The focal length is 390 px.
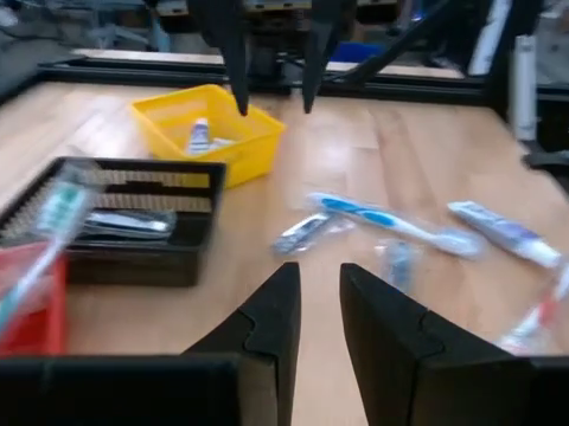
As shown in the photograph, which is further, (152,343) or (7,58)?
(7,58)

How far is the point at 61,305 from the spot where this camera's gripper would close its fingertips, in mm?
173

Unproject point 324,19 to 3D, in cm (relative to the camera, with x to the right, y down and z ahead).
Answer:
(2.6, -12.6, 24.9)

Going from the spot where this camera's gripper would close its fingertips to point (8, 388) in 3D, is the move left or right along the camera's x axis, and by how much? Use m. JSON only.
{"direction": "left", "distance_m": 0.036}

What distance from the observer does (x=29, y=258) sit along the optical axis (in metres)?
0.227

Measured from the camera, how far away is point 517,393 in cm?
3.7

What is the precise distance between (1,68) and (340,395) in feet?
11.786

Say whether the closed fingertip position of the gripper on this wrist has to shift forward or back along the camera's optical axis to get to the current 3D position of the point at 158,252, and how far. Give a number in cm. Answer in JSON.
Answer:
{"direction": "forward", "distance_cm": 14.3}

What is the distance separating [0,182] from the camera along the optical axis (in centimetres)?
39.1

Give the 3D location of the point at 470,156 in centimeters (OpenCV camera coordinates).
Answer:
(23.0, -7.0, 47.3)

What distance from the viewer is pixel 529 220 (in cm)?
37.3

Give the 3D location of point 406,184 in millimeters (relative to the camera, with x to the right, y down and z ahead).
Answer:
(132, -31, 417)

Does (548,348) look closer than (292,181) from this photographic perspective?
Yes

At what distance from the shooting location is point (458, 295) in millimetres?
295

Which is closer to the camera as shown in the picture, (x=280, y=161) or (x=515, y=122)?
(x=280, y=161)

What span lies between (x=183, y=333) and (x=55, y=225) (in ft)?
0.347

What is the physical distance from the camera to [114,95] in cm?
58.3

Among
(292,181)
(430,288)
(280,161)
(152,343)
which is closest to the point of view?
(152,343)

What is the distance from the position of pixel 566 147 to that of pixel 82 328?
72.0 centimetres

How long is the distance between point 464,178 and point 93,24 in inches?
137.79

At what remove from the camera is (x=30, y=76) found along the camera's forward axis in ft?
1.947

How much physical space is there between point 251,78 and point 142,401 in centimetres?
61.3

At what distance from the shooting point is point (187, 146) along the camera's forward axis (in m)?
0.456

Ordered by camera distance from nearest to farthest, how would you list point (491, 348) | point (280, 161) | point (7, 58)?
1. point (491, 348)
2. point (280, 161)
3. point (7, 58)

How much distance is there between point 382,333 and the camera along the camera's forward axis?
7.2 cm

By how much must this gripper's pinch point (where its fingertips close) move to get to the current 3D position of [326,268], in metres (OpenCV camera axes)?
(0.024, 0.025, 0.203)

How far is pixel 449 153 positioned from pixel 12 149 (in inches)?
20.71
